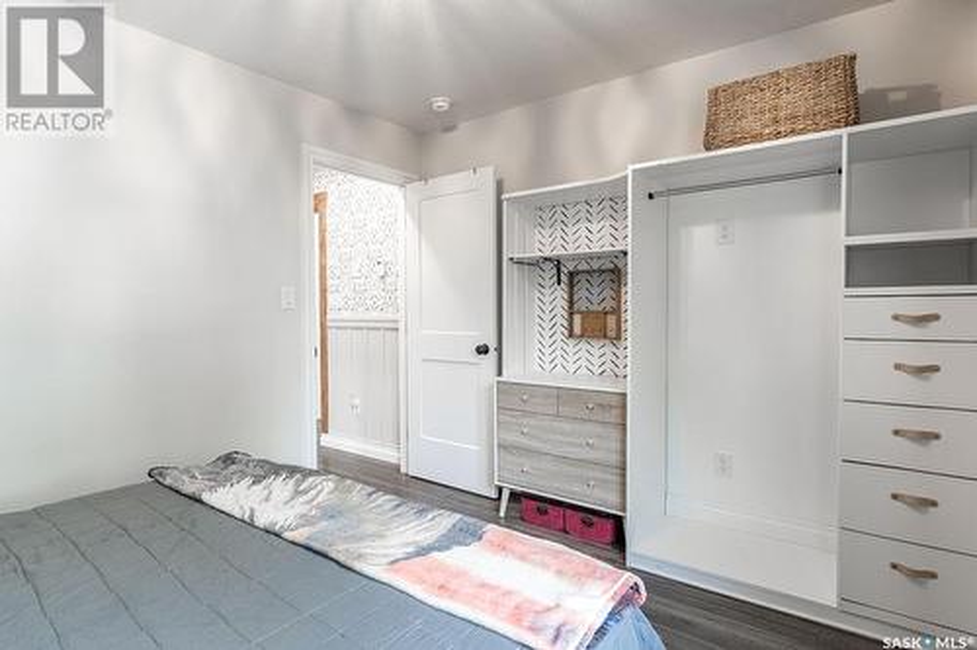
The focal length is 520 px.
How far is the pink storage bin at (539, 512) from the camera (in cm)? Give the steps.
Edges: (519, 508), (564, 520)
Real size ≈ 25.8 cm
Apparent size = √((564 - 519)² + (520 - 508)²) = 47 px
Distance = focal length × real size / apparent size = 520 × 25.8 / 47 = 285.4 cm
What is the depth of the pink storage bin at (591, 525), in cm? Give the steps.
Edges: (564, 522), (619, 534)
Real size ≈ 28.8 cm
Apparent size = √((619 - 564)² + (534 - 522)²) = 56 px
Distance = focal length × real size / apparent size = 520 × 28.8 / 56 = 267.4 cm
